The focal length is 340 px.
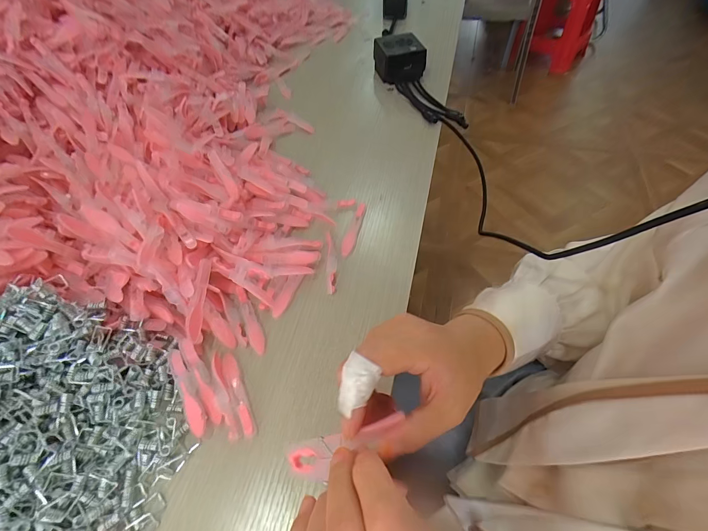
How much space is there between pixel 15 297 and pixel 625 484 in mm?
463

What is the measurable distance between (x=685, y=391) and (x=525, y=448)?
125 millimetres

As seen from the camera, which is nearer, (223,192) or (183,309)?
(183,309)

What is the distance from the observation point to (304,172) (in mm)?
458

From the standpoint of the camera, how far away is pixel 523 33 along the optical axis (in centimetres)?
160.0

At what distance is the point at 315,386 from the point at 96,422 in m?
0.176

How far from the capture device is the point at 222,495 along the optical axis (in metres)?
0.258

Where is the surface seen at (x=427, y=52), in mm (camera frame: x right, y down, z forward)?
(129, -373, 594)

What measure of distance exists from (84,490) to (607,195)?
1.762m

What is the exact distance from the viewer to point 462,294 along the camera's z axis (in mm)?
1225

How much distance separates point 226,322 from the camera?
0.331m

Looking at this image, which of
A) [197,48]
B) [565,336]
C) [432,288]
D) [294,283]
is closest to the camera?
[565,336]

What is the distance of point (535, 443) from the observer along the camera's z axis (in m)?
0.255

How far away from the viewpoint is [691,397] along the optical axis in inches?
6.57

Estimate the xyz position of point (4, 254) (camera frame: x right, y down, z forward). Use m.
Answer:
(-0.314, -0.009, 0.305)

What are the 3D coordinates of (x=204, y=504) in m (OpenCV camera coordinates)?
(-0.112, 0.180, 0.255)

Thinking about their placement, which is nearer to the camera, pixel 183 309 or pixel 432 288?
pixel 183 309

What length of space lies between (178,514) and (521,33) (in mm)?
2123

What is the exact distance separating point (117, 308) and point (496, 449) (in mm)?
377

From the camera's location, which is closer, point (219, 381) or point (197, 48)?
point (219, 381)

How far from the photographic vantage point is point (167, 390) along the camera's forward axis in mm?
299

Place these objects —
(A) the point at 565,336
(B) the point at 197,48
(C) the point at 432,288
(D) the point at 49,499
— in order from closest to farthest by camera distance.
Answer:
(D) the point at 49,499 < (A) the point at 565,336 < (B) the point at 197,48 < (C) the point at 432,288

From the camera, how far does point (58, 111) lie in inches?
17.90
